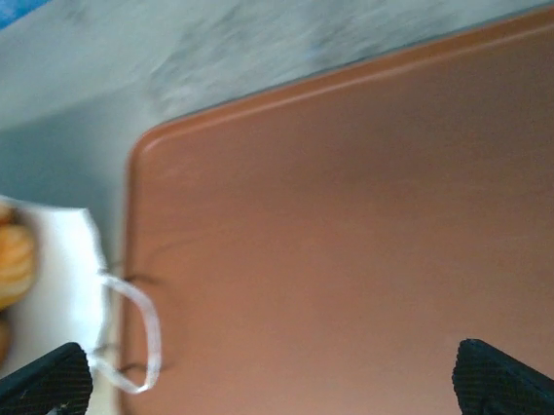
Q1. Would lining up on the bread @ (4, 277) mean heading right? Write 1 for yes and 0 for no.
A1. 0

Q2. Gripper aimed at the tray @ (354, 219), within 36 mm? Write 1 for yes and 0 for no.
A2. 0

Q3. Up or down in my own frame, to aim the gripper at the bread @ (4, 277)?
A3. Down.

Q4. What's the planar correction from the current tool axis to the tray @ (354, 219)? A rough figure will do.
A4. 57 mm right, 40 mm down.

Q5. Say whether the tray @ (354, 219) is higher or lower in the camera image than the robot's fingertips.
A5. Higher.

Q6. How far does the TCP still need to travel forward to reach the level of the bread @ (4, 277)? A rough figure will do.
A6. 227 mm.

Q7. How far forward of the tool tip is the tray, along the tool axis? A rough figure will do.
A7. 164 mm.

